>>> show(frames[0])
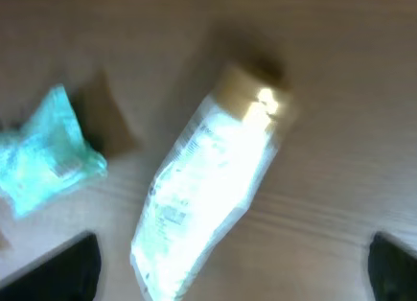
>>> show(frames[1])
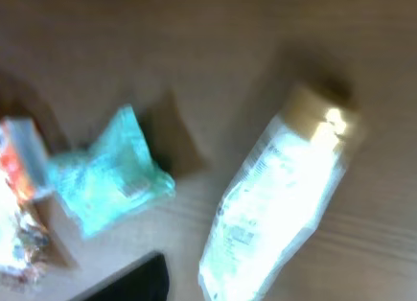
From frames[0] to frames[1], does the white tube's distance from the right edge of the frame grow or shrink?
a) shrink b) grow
a
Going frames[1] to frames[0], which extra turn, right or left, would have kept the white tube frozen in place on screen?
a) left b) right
a
